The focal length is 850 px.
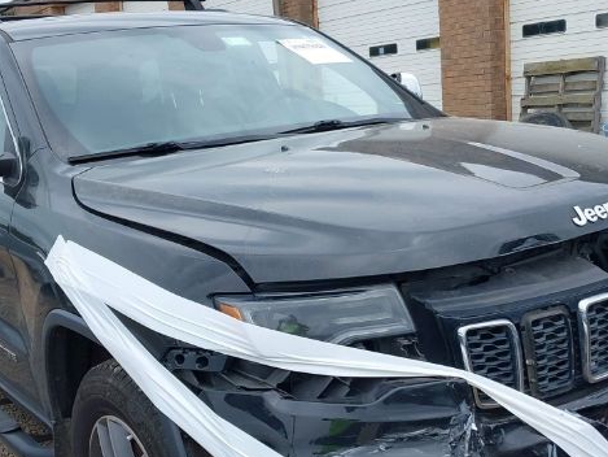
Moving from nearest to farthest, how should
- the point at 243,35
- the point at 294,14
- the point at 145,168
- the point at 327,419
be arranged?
the point at 327,419 → the point at 145,168 → the point at 243,35 → the point at 294,14

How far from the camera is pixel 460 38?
38.4 ft

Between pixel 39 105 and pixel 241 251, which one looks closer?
pixel 241 251

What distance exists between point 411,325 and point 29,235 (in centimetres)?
137

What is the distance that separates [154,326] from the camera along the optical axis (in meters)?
2.03

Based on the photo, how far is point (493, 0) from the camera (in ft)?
36.7

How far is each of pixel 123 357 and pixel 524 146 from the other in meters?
1.37

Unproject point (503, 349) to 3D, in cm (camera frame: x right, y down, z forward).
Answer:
(46, 28, 194)

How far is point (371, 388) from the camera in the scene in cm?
184

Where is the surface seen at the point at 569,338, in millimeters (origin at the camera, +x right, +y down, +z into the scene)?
(634, 261, 2014)

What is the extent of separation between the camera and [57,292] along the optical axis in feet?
8.21

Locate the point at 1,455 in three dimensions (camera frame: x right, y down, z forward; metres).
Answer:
(-1.39, 1.04, 3.89)

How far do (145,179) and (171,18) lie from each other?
1382 mm

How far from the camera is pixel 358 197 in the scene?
2162mm

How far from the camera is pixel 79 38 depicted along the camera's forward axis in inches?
132

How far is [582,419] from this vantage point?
6.48ft

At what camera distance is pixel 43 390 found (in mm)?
2741

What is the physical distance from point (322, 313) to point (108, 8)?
69.3 ft

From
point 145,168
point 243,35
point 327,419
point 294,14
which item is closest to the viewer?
point 327,419

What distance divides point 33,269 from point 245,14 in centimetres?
190

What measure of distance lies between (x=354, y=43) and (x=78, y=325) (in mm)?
12079

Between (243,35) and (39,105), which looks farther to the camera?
(243,35)

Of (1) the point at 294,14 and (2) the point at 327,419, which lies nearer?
(2) the point at 327,419
